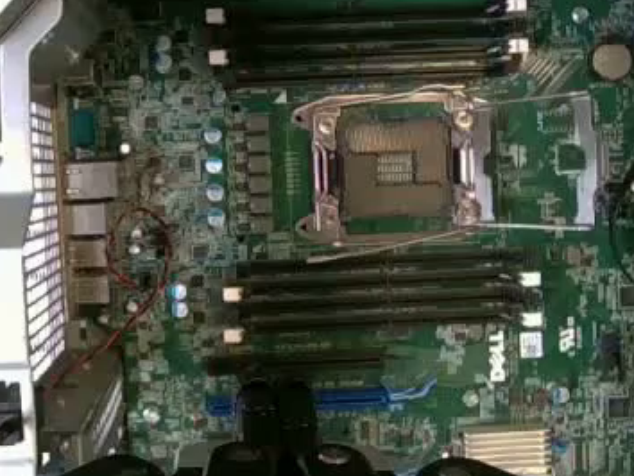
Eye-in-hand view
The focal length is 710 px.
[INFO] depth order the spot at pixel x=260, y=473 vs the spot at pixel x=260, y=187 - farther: the spot at pixel x=260, y=187
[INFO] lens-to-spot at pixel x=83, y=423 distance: 258 millimetres
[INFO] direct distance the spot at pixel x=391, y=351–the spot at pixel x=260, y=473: 274 millimetres
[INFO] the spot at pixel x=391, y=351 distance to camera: 374 millimetres
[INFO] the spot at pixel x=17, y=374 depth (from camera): 202 millimetres
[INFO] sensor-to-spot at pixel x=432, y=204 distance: 368 millimetres
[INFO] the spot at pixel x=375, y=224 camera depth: 365 millimetres
